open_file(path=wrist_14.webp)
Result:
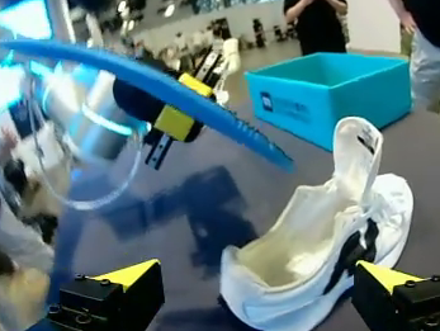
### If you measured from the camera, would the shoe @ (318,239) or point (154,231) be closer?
The shoe @ (318,239), by the look of it.

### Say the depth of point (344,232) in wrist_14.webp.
It's 0.215 metres away.

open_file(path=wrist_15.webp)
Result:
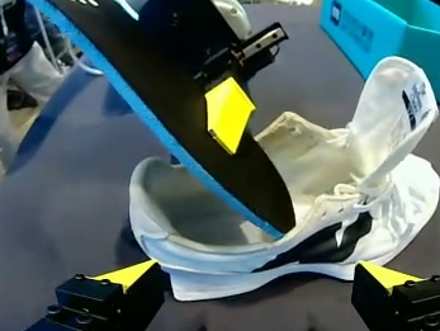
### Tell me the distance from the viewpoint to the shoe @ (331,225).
Approximately 0.167 metres.

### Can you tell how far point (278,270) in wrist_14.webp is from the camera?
0.267 metres, roughly.

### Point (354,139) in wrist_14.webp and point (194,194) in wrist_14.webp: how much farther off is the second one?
0.293 metres.

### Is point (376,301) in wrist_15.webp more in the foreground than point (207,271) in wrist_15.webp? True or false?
true

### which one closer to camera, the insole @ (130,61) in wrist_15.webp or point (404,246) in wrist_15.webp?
The insole @ (130,61) in wrist_15.webp is in front.

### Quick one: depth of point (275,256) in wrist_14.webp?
It's 0.266 metres away.

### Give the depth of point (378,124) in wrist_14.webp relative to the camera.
Estimated at 0.527 metres.

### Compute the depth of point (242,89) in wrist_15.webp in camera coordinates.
0.162 metres, roughly.

